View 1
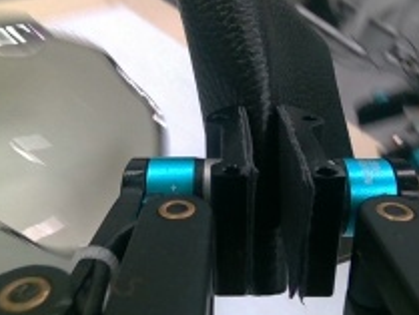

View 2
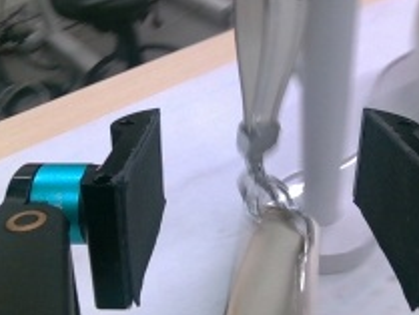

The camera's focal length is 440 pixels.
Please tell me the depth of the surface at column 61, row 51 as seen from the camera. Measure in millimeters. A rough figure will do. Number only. 1613
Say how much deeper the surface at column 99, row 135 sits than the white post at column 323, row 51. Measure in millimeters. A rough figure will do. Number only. 161
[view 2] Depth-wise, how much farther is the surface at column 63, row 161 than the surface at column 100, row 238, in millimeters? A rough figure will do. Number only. 216
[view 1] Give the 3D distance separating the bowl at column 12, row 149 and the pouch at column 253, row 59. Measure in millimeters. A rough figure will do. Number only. 153
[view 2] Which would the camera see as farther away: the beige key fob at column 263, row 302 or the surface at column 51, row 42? surface at column 51, row 42
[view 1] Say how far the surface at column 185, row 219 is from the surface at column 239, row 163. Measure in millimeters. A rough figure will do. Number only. 20
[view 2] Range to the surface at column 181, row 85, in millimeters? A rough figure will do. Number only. 342
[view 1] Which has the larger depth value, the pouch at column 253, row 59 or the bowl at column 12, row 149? bowl
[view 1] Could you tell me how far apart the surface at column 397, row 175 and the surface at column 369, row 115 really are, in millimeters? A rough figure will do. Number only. 318
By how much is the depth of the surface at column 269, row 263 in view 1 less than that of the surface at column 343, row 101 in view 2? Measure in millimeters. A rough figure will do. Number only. 56
